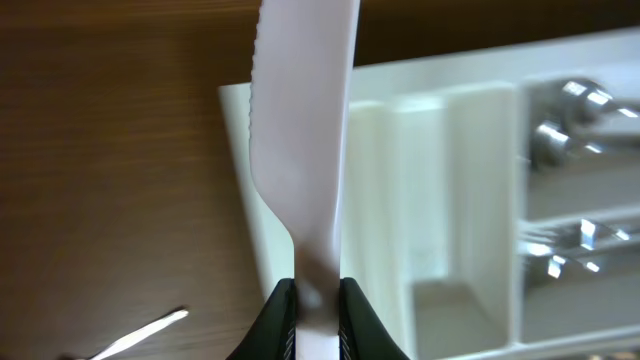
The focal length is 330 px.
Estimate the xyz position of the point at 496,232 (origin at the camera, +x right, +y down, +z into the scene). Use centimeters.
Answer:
(12.8, 3.8, 23.6)

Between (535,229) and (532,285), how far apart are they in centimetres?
6.0

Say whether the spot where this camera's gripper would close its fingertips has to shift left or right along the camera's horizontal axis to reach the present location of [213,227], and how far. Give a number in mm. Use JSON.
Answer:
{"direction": "left", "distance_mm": 84}

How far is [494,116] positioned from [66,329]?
0.368 m

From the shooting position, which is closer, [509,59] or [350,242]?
[509,59]

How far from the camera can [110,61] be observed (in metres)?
0.221

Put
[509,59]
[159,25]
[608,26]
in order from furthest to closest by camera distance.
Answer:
1. [608,26]
2. [159,25]
3. [509,59]

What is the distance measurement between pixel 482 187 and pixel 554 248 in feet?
0.342

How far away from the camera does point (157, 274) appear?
26.0 cm

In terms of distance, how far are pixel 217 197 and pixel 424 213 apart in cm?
16.5

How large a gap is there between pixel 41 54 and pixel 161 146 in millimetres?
96

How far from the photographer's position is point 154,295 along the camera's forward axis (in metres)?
0.264

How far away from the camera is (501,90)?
202 millimetres

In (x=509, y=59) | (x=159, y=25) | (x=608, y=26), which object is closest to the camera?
(x=509, y=59)

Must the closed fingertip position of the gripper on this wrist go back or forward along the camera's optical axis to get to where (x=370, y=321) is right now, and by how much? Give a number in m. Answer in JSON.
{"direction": "back", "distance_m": 0.028}

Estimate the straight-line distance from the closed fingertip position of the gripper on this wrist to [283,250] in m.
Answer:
0.120

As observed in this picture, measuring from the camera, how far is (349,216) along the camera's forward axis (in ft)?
0.846

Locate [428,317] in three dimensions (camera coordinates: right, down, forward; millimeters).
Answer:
(93, 119, 281)

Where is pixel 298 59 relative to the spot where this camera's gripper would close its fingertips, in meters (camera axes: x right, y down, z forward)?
(-0.003, -0.055, -0.038)

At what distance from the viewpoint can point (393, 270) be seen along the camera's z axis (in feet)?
0.741

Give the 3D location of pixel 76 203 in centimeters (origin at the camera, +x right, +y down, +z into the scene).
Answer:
(-18.4, 1.7, 24.2)

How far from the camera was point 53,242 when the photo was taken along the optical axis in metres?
0.247

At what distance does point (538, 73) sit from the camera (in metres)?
0.197

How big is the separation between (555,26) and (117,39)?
0.315 metres

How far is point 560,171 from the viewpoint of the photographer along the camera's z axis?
0.834 feet

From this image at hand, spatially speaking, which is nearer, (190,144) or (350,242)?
(190,144)
